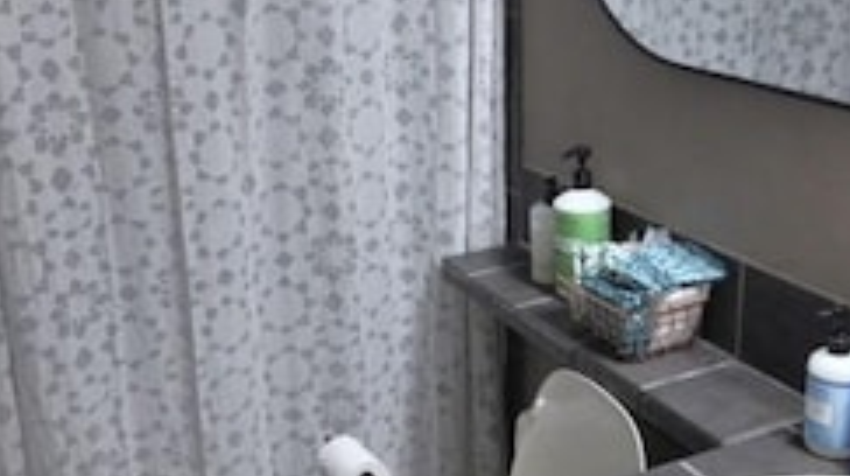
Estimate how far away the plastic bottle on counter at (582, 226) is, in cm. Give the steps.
Edge pixels: (568, 150), (572, 281)
True size: about 21.6 cm
Size in pixels = sqrt((572 - 568)^2 + (281 - 150)^2) = 131 px
Focal length: about 1100 px
Depth = focal length * true size / size in pixels = 1100 * 21.6 / 131 = 181.4 cm
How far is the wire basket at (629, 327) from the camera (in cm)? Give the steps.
Edge pixels: (566, 308), (706, 309)
True size: about 20.8 cm
Size in pixels = sqrt((706 - 566)^2 + (309 - 308)^2) = 140 px
Depth = focal length * true size / size in pixels = 1100 * 20.8 / 140 = 163.4 cm
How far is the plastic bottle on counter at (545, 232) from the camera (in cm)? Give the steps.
Edge pixels: (546, 174), (543, 289)
True size: about 20.4 cm
Size in pixels = sqrt((546 - 543)^2 + (289 - 174)^2) = 115 px
Depth = focal length * true size / size in pixels = 1100 * 20.4 / 115 = 195.1 cm
